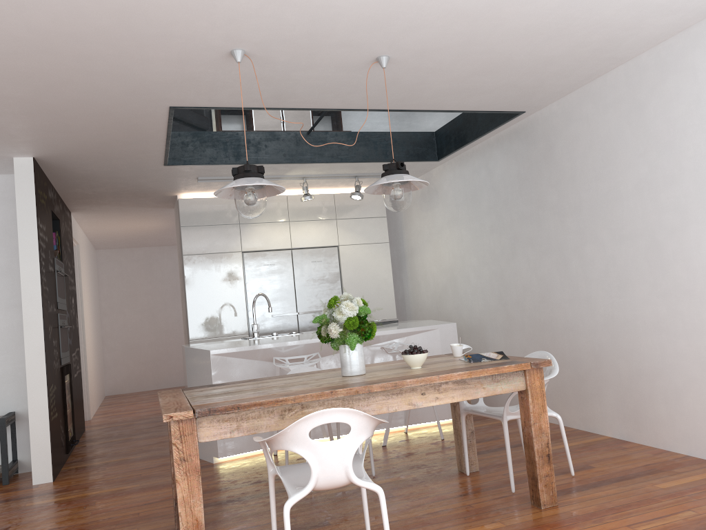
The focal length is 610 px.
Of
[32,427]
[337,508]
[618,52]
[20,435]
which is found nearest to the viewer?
[337,508]

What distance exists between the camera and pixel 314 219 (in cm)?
707

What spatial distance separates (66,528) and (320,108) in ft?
10.1

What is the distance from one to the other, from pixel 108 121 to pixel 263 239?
9.39 ft

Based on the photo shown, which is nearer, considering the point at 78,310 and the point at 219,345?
the point at 219,345

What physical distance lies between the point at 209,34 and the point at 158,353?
28.2 feet

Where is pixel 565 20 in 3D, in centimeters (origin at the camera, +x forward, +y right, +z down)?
(327, 114, -131)

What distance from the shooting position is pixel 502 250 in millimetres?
5505

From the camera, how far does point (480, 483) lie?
358 cm

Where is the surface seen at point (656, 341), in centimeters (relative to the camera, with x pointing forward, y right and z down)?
(391, 194, 49)

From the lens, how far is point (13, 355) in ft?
16.8

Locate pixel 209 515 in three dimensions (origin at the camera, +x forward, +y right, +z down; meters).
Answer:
(3.46, -0.81, 1.42)

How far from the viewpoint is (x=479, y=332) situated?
598cm

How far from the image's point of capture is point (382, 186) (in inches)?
135

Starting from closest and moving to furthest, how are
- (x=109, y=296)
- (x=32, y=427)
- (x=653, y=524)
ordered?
(x=653, y=524) < (x=32, y=427) < (x=109, y=296)

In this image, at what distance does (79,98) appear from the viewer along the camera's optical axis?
3.70m

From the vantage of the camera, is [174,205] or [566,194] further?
[174,205]

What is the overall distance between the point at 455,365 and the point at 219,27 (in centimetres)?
209

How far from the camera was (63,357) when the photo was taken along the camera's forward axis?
5.54 metres

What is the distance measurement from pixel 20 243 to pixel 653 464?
4.68 meters

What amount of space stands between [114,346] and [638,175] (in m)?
9.09

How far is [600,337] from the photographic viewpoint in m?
4.38

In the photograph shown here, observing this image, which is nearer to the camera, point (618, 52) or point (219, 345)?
point (618, 52)
